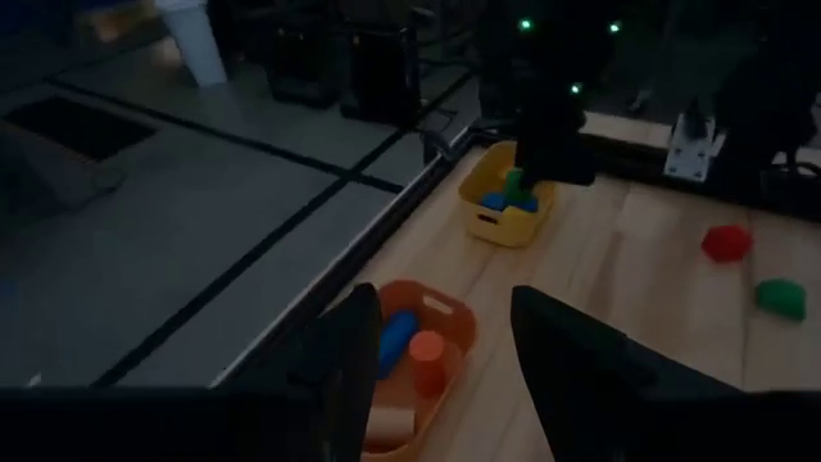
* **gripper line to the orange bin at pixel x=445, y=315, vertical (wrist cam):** down: 6 inches
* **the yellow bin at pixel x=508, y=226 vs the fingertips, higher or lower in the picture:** higher
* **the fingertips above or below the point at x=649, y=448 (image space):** above
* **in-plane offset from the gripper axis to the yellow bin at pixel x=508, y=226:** right: 4 inches; down: 4 inches
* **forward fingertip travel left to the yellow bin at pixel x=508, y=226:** 14 inches
